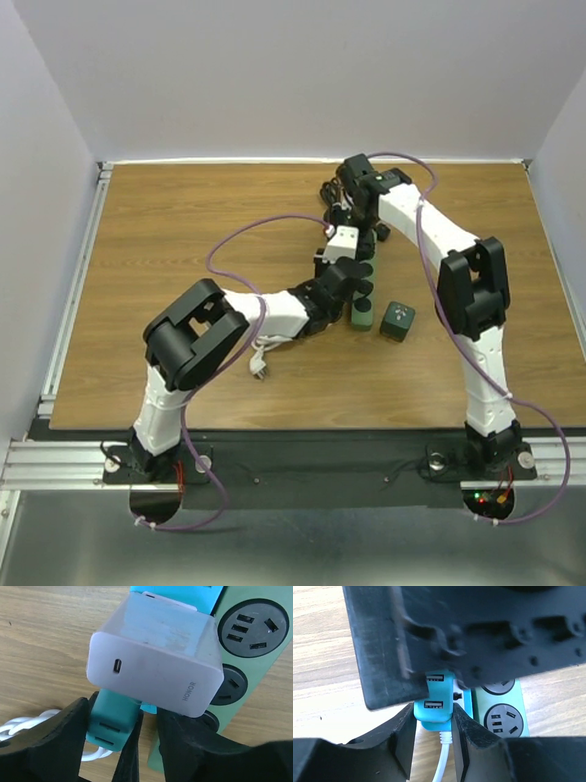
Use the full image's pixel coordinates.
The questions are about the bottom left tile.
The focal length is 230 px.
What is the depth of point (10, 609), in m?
0.203
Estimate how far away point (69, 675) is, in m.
0.236
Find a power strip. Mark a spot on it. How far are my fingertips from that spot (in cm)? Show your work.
Where the fingertips would meet: at (122, 701), depth ~ 14.9 cm
Power strip: at (260, 626), depth ~ 12.7 cm
Forward = object depth - fingertip depth = 12.7 - 14.9 = -2.2 cm
Right of the fingertips ~ 7.8 cm
Down from the fingertips ~ -4.4 cm
Straight-line distance = sqrt(forward**2 + right**2 + down**2) = sqrt((-2.2)**2 + 7.8**2 + (-4.4)**2) = 9.2 cm
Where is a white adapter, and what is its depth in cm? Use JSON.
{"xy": [155, 663], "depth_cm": 9.5}
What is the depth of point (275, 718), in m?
0.206
